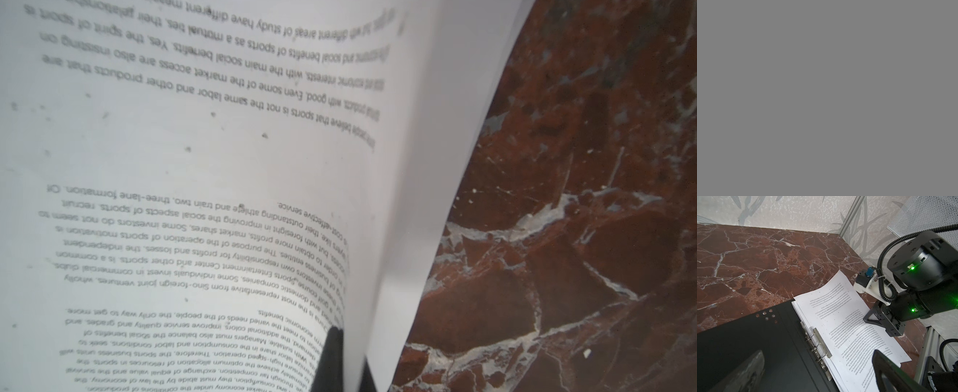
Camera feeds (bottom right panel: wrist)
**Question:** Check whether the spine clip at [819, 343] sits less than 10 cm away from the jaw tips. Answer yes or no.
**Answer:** No

